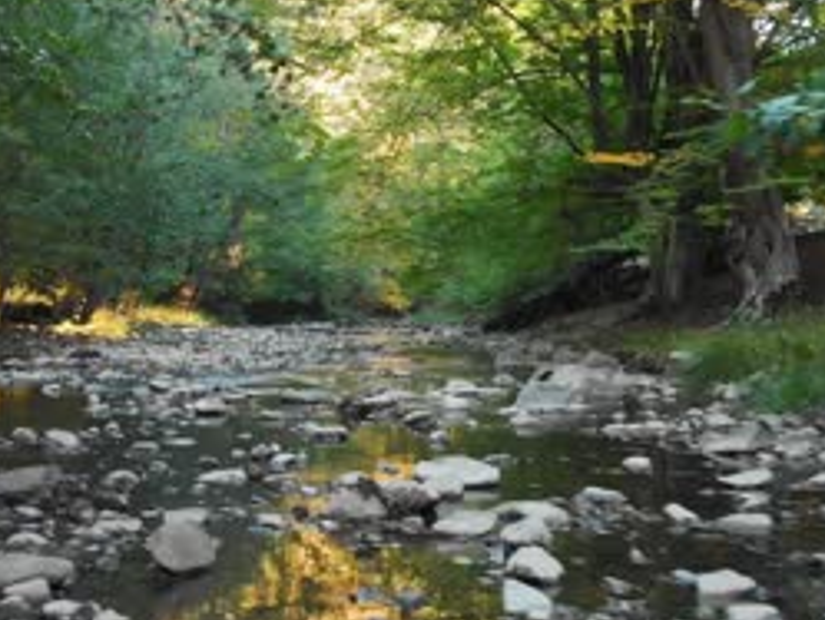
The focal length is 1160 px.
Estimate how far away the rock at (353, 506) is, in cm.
644.1
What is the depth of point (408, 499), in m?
6.508
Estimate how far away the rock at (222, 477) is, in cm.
766.0
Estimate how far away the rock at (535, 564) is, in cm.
514.6
